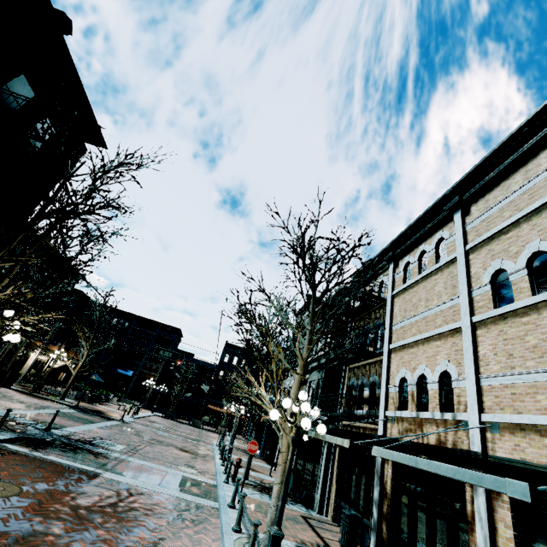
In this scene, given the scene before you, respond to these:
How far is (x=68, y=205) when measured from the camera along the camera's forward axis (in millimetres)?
8031

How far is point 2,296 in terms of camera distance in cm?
865

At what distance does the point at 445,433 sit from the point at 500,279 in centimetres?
445

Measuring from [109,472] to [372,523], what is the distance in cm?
902

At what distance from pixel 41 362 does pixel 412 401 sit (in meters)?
34.5

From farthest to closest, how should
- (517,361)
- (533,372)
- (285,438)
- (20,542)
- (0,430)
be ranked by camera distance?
1. (0,430)
2. (285,438)
3. (517,361)
4. (533,372)
5. (20,542)

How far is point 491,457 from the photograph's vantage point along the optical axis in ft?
19.2

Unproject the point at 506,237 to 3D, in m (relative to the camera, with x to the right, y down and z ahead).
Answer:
(6.45, -1.01, 7.58)

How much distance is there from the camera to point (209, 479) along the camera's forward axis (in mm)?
12766

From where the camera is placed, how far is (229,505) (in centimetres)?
925

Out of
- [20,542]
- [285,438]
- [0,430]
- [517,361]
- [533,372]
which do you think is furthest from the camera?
[0,430]

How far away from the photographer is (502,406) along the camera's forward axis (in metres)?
6.20

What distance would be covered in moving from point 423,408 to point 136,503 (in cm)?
898

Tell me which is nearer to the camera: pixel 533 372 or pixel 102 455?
pixel 533 372

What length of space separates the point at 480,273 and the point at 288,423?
276 inches

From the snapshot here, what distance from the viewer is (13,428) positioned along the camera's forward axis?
37.2 ft

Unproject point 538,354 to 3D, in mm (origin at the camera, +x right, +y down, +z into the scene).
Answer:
(5644, 1723, 5836)

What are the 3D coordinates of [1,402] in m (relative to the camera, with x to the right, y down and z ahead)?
(-15.72, 7.43, 15.79)

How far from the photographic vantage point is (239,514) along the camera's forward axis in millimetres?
7684

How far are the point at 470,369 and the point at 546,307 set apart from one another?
7.41 ft

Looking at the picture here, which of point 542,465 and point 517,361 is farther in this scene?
point 517,361

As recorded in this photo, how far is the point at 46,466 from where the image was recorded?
852 cm
